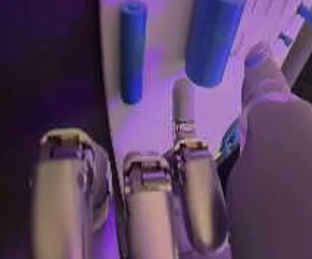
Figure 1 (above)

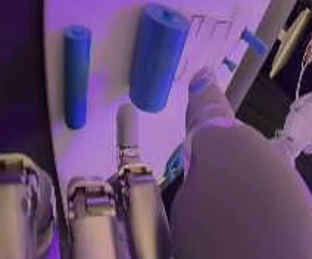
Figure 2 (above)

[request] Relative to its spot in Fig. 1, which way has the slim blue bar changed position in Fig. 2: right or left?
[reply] left
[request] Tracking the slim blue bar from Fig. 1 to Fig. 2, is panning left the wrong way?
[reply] no
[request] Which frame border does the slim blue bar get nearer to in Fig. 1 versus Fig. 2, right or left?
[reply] right
